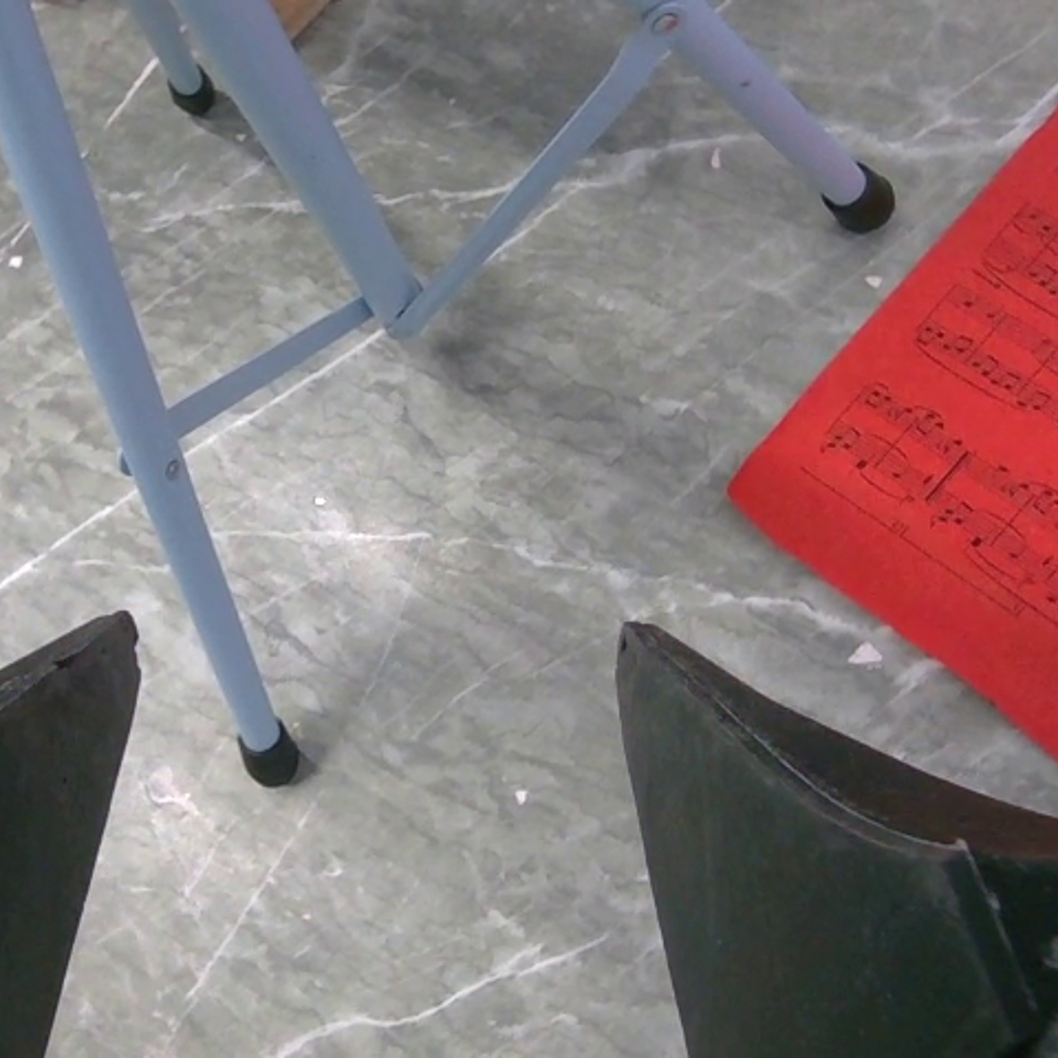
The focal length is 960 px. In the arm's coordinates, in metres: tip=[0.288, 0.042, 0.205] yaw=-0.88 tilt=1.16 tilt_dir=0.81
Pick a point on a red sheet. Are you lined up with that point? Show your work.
Red sheet: at (1034, 472)
Going straight down, the gripper lands at: (542, 728)
Gap right in the image ~ 0.165 m
Gap up in the image ~ 0.079 m
Image right, in the arm's axes = (cos(yaw), sin(yaw)) = (cos(-0.88), sin(-0.88)) = (0.637, -0.771)
Image up, in the arm's axes = (-sin(yaw), cos(yaw)) = (0.771, 0.637)
Move = gap right * image right + gap up * image up = 0.165 * (0.637, -0.771) + 0.079 * (0.771, 0.637) = (0.166, -0.077) m
New position = tip + move = (0.288, 0.042) + (0.166, -0.077) = (0.454, -0.035) m
Length of the move = sqrt(0.166**2 + (-0.077)**2) = 0.183 m
Lined up (within 0.02 m)? 0.183 >= 0.02, so no
